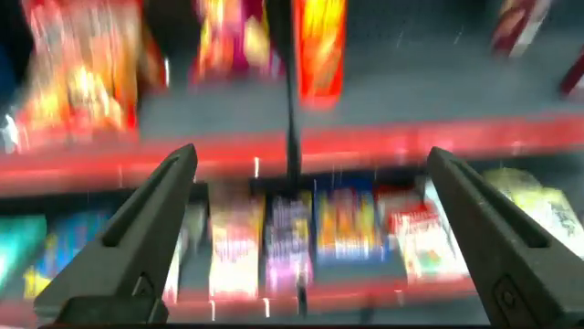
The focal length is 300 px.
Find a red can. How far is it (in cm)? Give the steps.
Location: (318, 50)
Opposite edges: (296, 53), (343, 53)
Size in the image = 343 - 296 = 47 px
True size ≈ 6.3 cm
Distance = focal length × true size / size in the image = 300 × 6.3 / 47 = 40.2 cm
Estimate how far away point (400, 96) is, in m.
0.435
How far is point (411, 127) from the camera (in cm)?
37.1
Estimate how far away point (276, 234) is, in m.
0.734
